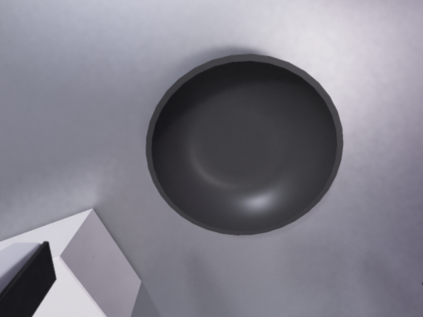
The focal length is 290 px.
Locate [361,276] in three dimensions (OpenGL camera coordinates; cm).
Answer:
(10.7, -8.4, -21.2)

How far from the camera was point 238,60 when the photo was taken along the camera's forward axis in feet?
0.432

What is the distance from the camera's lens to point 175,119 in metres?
0.156

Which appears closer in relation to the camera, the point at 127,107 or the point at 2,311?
the point at 2,311

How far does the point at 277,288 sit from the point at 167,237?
0.091 metres

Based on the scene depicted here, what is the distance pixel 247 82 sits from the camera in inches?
5.89

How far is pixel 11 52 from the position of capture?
15.4 cm

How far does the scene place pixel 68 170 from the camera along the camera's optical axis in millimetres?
183

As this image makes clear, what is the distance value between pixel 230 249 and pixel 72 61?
0.503 feet

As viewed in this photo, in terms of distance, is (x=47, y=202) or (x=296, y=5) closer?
(x=296, y=5)

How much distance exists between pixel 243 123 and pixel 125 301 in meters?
0.139

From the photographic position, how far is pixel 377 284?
215mm

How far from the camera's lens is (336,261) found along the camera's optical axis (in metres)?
0.207

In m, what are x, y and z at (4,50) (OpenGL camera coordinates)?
(-0.111, 0.058, -0.153)

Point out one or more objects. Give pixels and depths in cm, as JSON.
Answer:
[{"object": "bowl", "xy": [244, 145], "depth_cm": 16.8}, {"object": "box", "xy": [81, 275], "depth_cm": 16.3}]

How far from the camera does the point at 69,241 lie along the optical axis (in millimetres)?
164

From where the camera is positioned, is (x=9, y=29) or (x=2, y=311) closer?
(x=2, y=311)

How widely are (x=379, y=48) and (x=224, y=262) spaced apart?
6.39 inches
